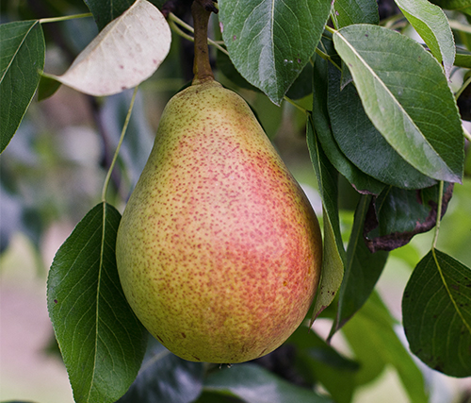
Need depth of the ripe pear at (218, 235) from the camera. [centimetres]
Somewhere near 24.4 cm.
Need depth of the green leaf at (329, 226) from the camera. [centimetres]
Somewhere near 24.8 cm.
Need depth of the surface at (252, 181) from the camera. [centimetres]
Somewhere near 25.6 cm.
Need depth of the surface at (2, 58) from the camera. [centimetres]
Somewhere near 27.8 cm.
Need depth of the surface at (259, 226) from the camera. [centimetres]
Somewhere near 24.8 cm.
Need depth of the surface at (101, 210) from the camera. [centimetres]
Somewhere near 29.5 cm.
